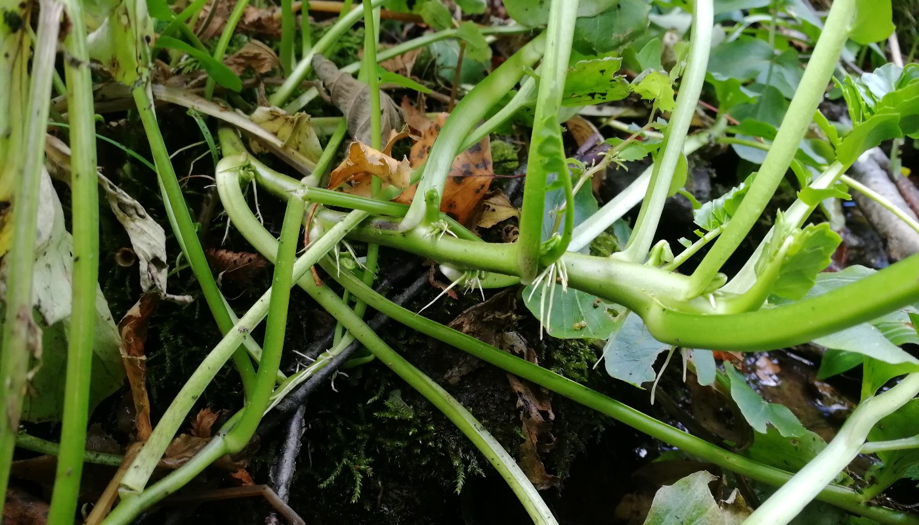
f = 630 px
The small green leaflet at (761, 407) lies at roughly 25.0 centimetres from the camera.
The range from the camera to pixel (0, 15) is 17.6 centimetres.
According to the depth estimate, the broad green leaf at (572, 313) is 24.7 centimetres from the camera.
